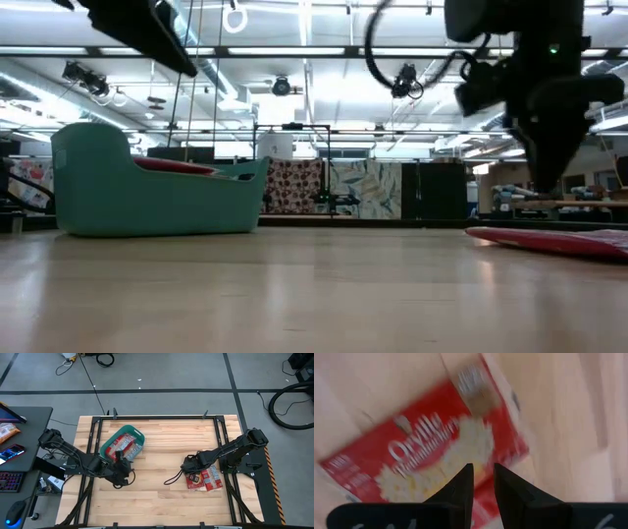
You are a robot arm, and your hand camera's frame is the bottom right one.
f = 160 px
Distance from the claw tips to the top bag at (427,455) is estimated at 60mm.
